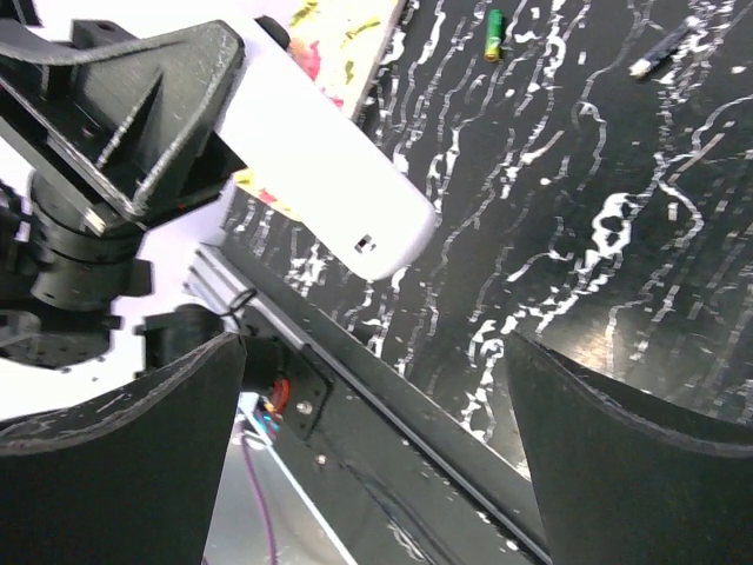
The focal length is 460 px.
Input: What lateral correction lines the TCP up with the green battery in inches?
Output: 3.8 in to the right
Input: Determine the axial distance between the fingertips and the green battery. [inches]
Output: 12.7 in
